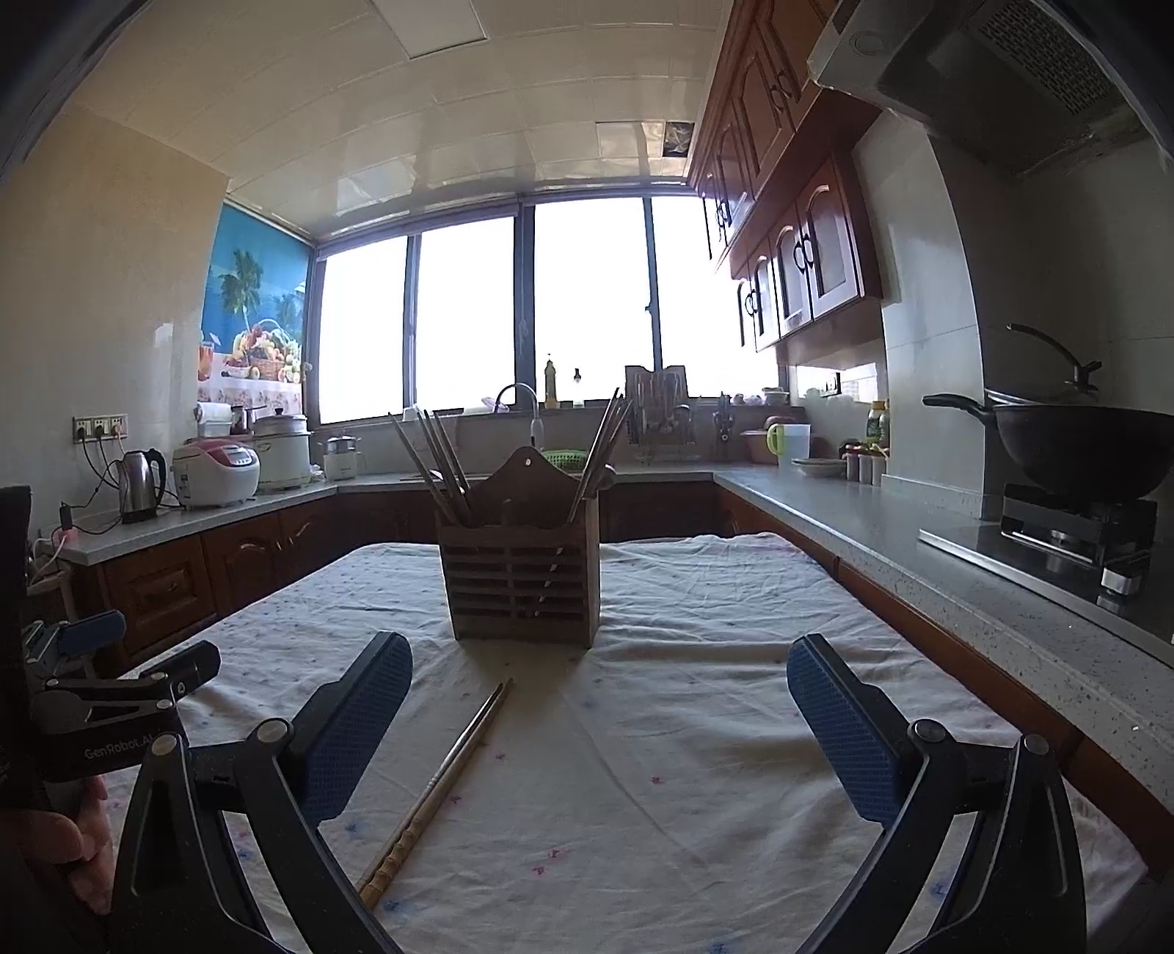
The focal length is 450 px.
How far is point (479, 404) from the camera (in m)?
2.213
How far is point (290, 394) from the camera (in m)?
2.055
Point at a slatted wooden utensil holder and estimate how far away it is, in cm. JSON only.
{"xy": [519, 581], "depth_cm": 40.7}
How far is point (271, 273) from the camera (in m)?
1.730
